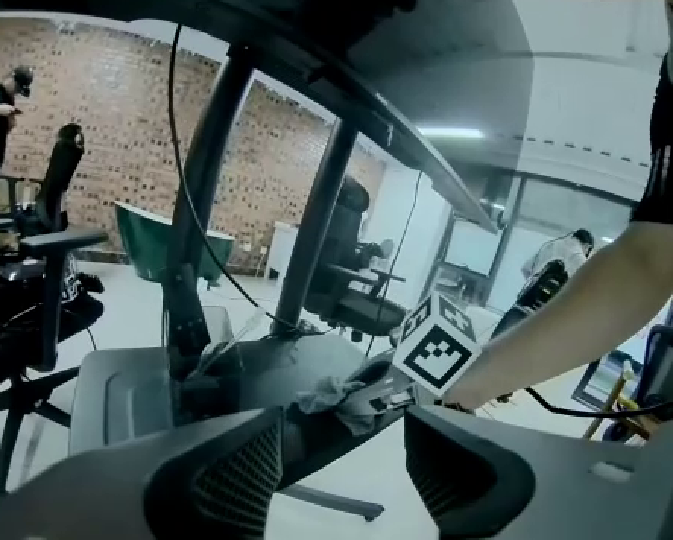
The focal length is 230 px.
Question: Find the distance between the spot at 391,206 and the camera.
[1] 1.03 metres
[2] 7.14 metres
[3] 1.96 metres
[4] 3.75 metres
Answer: [4] 3.75 metres

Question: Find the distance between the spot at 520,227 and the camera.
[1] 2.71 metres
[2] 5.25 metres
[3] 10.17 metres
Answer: [1] 2.71 metres

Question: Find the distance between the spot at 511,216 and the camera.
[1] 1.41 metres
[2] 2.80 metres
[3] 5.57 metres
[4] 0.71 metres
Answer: [2] 2.80 metres

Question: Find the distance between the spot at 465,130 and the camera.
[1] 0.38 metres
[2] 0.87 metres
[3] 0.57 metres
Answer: [1] 0.38 metres

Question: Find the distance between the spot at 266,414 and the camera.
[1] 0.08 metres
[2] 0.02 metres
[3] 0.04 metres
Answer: [1] 0.08 metres

